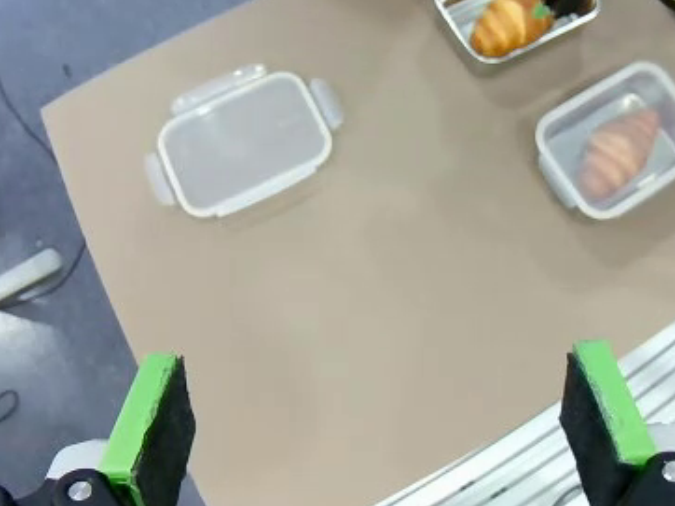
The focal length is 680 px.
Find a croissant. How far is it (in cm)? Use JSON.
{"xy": [621, 144], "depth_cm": 72.8}
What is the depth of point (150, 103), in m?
0.79
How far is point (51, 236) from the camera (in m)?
1.67
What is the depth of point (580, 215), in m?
0.75
